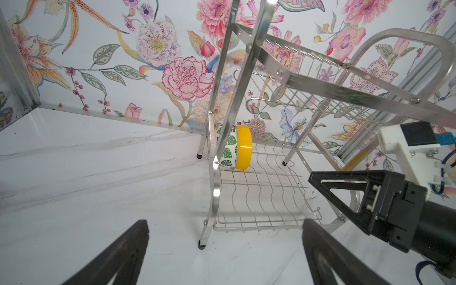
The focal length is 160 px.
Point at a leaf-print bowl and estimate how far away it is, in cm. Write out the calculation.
Location: (239, 140)
Endpoints: (232, 170), (245, 125)
Size in pixels = √((245 − 232)² + (170 − 125)²) = 47 px
Physical size ≈ 10.6 cm
Depth = focal length × physical size / size in pixels = 160 × 10.6 / 47 = 36.1 cm
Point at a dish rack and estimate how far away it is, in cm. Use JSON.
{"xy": [265, 199], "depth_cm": 44.5}
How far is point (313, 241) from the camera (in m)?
0.084
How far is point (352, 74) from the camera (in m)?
0.564
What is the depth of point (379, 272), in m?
0.380
